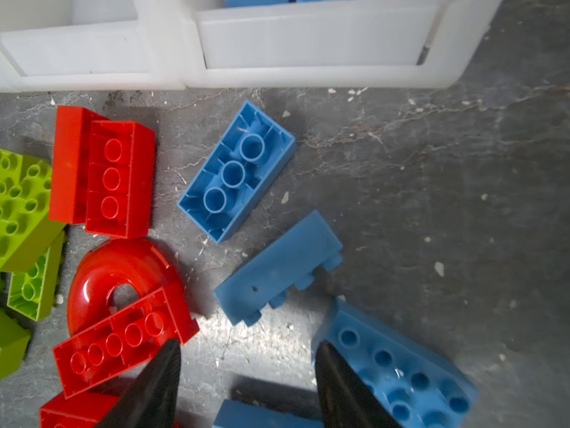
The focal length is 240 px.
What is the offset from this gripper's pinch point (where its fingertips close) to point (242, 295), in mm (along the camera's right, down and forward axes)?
(-6, -13, 21)

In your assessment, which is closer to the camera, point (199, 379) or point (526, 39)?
point (526, 39)

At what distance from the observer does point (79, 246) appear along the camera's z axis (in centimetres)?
15.6

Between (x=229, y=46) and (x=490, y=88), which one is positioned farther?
(x=490, y=88)

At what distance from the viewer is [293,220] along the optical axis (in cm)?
14.1

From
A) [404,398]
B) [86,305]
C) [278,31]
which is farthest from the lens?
[86,305]

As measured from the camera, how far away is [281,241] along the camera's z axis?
11.1 cm

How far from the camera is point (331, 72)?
0.106 meters

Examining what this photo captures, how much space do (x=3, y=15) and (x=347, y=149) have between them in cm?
20.6

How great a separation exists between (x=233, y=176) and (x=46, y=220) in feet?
0.418

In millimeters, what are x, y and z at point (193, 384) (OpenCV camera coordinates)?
(-61, 105, 150)

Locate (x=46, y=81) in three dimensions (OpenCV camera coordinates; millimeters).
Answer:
(-139, -73, 120)

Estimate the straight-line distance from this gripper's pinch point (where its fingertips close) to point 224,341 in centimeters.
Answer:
6.4

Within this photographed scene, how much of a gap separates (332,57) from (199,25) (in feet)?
0.188

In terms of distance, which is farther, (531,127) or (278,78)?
(531,127)

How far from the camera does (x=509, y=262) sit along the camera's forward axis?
0.432 feet

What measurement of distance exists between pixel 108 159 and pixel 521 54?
0.215 m

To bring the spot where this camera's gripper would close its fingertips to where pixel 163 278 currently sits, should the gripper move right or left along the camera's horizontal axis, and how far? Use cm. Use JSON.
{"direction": "left", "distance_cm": 5.9}

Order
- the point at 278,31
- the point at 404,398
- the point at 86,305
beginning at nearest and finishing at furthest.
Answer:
the point at 278,31 < the point at 404,398 < the point at 86,305

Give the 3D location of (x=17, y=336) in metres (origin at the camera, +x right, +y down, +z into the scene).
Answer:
(-0.203, 0.088, 0.153)

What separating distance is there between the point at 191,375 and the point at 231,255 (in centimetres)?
8.0

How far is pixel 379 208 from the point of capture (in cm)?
13.7

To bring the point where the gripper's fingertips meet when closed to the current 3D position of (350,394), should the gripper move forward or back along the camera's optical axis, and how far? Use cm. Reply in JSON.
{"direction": "back", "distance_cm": 2.4}

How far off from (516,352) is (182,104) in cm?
21.7

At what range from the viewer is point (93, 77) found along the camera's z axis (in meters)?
0.116

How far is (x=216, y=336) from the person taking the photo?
0.148m

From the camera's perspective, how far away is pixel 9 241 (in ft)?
0.405
